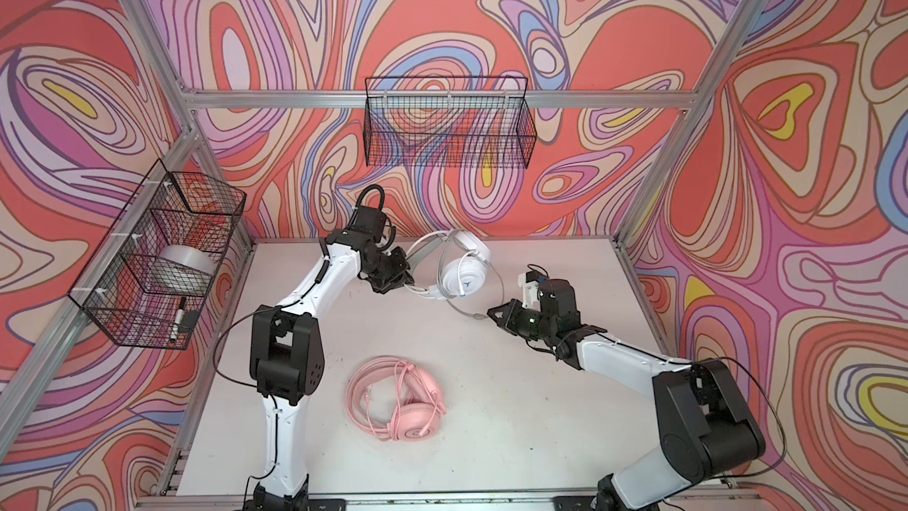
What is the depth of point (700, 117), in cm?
95.4
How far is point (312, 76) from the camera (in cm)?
91.4
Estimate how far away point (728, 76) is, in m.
0.872
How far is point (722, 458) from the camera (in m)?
0.452
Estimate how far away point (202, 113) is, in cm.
95.4
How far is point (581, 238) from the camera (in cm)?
129.8
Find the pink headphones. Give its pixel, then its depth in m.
(420, 412), 0.794 m
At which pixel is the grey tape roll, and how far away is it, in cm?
(195, 259), 75.1 cm
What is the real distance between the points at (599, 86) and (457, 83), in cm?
34.4
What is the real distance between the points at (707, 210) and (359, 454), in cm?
96.6
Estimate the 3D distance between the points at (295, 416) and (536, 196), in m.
0.922
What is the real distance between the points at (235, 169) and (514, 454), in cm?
100.0
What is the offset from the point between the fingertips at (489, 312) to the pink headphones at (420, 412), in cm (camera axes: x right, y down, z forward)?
-16.3, 19.1, -13.2
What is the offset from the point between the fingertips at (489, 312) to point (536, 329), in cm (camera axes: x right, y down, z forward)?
7.5, 2.4, -12.3
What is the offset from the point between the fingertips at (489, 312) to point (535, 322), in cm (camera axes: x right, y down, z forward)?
6.9, 0.9, -13.2
